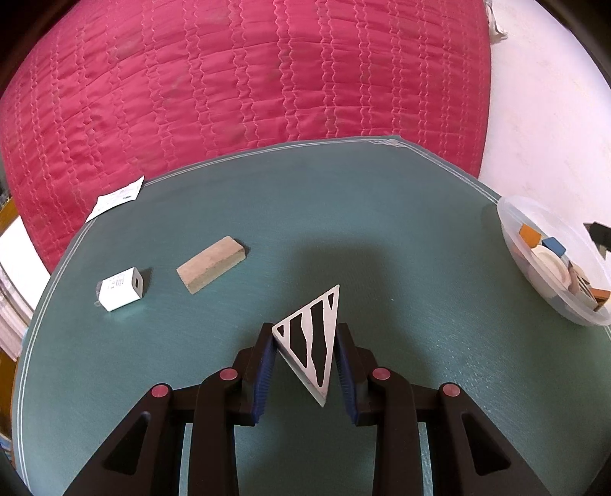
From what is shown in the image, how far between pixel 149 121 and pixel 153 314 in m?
0.480

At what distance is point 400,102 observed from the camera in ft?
1.756

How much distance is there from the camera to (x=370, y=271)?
18.9cm

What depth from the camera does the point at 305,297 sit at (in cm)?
17.2

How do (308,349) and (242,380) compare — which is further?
(308,349)

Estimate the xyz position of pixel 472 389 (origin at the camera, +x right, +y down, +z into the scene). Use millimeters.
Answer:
(107, 87, 101)

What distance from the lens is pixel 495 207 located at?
271 mm

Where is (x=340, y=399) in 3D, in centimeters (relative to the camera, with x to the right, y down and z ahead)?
(2.0, 8.5, 11.3)

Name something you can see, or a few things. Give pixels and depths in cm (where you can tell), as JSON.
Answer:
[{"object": "green table", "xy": [382, 229], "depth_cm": 23.3}, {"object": "red quilted bed", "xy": [248, 84], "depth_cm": 43.1}, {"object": "bowl", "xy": [553, 289]}, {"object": "white charger cube", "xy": [120, 294], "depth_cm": 16.3}, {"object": "plain wooden bar", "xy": [211, 263], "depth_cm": 18.7}, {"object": "paper slip", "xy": [115, 198], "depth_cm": 38.4}]

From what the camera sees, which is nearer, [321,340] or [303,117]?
[321,340]

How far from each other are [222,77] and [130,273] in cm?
46.7

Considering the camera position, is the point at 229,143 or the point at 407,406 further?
the point at 229,143

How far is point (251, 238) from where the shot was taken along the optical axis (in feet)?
0.764

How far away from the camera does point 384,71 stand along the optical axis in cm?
47.4

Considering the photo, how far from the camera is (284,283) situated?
18.5cm

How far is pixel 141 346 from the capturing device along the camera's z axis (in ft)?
0.461

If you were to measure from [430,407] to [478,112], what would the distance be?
3.205 feet

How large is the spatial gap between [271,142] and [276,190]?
0.911 ft
